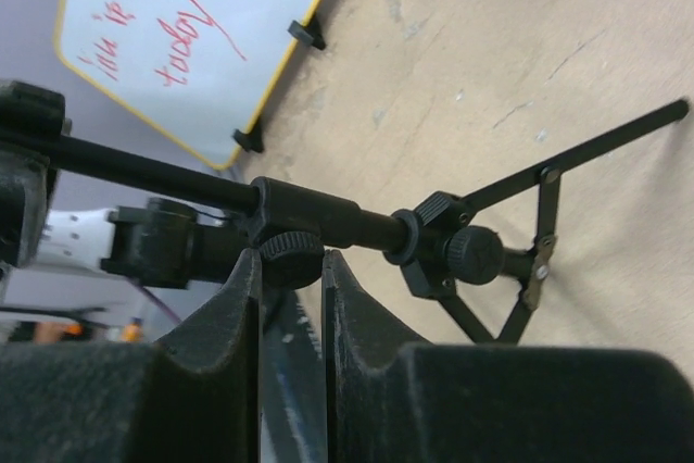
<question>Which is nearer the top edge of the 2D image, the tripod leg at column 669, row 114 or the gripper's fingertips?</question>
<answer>the tripod leg at column 669, row 114</answer>
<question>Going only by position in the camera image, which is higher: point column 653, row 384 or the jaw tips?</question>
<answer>the jaw tips</answer>
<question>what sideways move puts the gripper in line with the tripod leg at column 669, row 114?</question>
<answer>152 millimeters right</answer>
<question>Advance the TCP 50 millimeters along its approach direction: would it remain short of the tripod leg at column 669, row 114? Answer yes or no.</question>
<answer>yes</answer>
